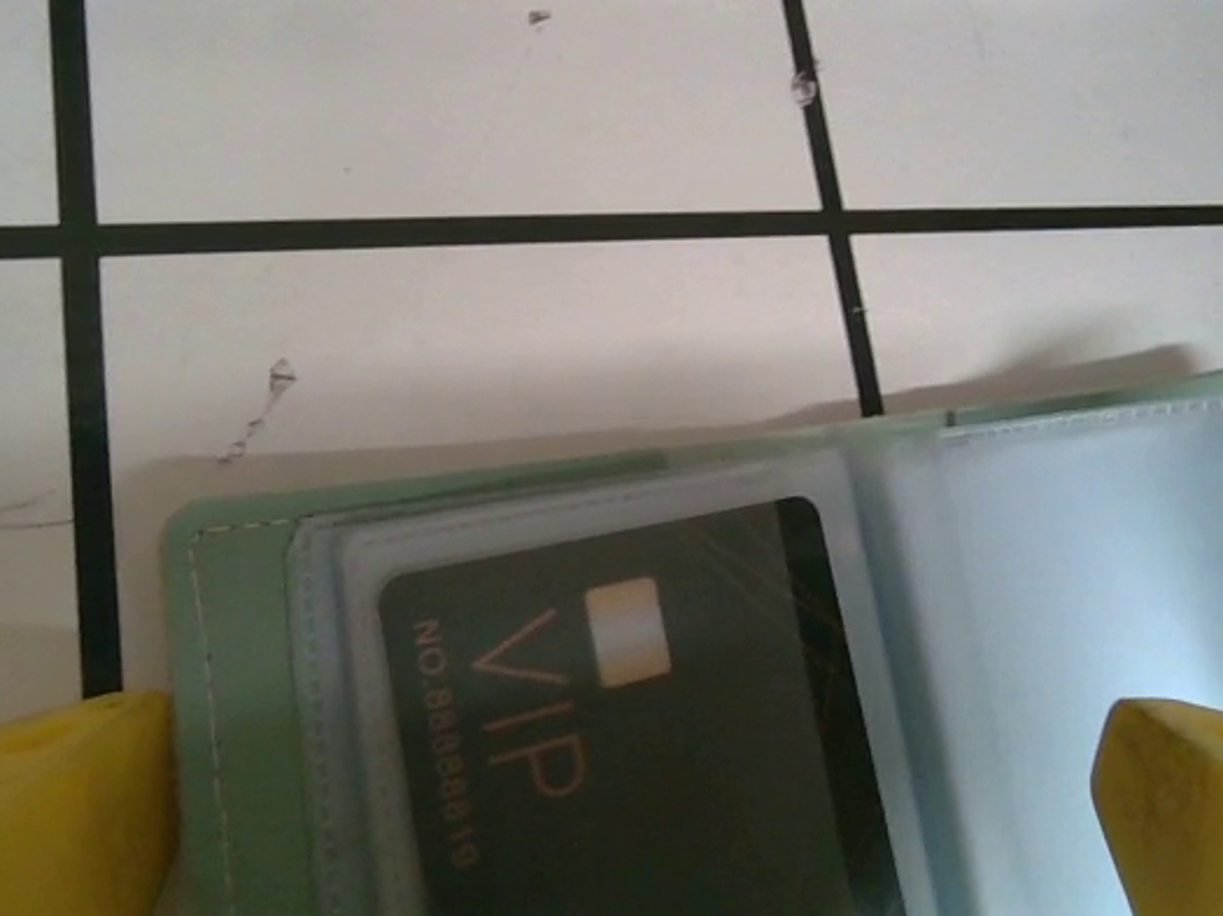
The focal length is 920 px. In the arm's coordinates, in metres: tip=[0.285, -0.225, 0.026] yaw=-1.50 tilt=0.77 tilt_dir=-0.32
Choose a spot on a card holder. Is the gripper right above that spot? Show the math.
Card holder: pixel (234, 611)
Where the gripper would land: (619, 734)
Gap right in the image ≈ -0.040 m
Gap up in the image ≈ 0.013 m
Image right, in the arm's axes = (cos(yaw), sin(yaw)) = (cos(-1.50), sin(-1.50)) = (0.071, -0.997)
Image up, in the arm's axes = (-sin(yaw), cos(yaw)) = (0.997, 0.071)
Move = gap right × image right + gap up × image up = -0.040 × (0.071, -0.997) + 0.013 × (0.997, 0.071) = (0.010, 0.041) m
New position = tip + move = (0.285, -0.225) + (0.010, 0.041) = (0.295, -0.184) m
Distance to move = √(0.010² + 0.041²) = 0.042 m
Lined up (within 0.02 m)? 0.042 ≥ 0.02, so no
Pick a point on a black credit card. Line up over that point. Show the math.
Black credit card: pixel (634, 774)
Where the gripper would land: (619, 734)
Gap right in the image ≈ 0.003 m
Gap up in the image ≈ -0.004 m
Image right, in the arm's axes = (cos(yaw), sin(yaw)) = (cos(-1.50), sin(-1.50)) = (0.071, -0.997)
Image up, in the arm's axes = (-sin(yaw), cos(yaw)) = (0.997, 0.071)
Move = gap right × image right + gap up × image up = 0.003 × (0.071, -0.997) + (-0.004) × (0.997, 0.071) = (-0.004, -0.003) m
New position = tip + move = (0.285, -0.225) + (-0.004, -0.003) = (0.281, -0.228) m
Distance to move = √((-0.004)² + (-0.003)²) = 0.005 m
Lined up to begin with (within 0.02 m)? 0.005 < 0.02, so yes
